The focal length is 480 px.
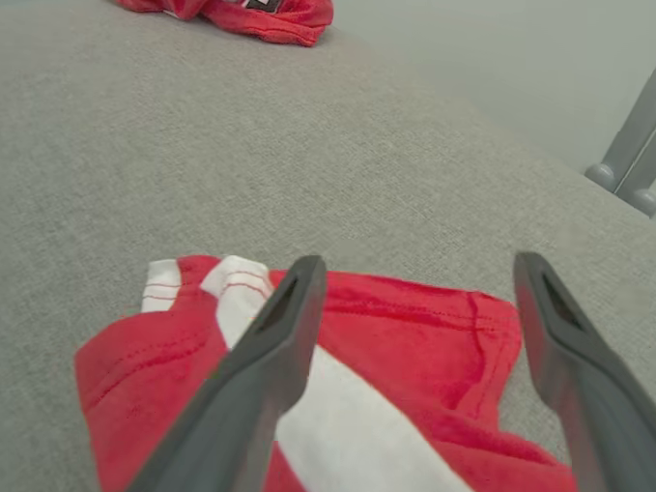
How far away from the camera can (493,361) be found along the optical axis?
0.180 m

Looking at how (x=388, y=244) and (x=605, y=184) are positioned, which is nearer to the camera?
(x=388, y=244)

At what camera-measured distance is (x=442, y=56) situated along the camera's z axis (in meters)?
0.722

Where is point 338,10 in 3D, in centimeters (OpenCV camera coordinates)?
(2.0, -42.6, 85.0)

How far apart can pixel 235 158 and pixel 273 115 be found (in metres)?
0.054

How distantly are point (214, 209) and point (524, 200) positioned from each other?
0.607 ft

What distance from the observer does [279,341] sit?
8.4 cm

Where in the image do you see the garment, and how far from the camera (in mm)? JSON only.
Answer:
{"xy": [412, 348], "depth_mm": 192}

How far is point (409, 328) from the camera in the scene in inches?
7.82

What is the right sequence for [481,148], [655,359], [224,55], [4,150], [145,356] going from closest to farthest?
[145,356] → [655,359] → [4,150] → [481,148] → [224,55]

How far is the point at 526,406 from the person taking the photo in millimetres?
185

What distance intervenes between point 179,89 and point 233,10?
4.54 inches

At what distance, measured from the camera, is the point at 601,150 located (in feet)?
1.921

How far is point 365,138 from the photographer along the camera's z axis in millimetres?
313

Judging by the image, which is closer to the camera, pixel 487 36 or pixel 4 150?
pixel 4 150

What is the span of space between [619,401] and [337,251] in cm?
17.7

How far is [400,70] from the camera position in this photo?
41.8 cm

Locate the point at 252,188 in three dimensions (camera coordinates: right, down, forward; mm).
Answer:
(-40, -31, 265)
